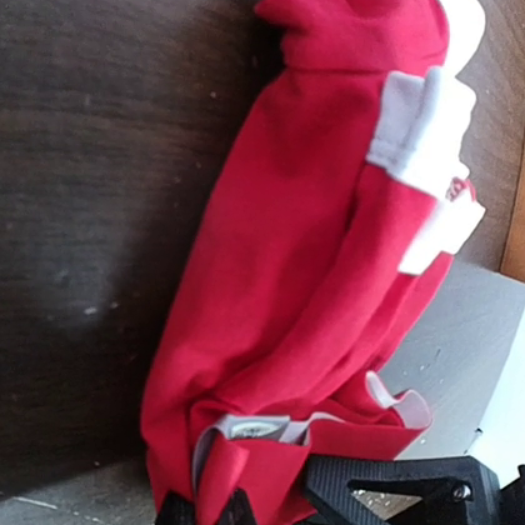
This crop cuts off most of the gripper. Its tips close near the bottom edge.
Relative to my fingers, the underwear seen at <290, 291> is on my right.
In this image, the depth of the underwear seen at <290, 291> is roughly 3 inches.
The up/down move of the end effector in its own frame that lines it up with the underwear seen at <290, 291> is 2 inches up.
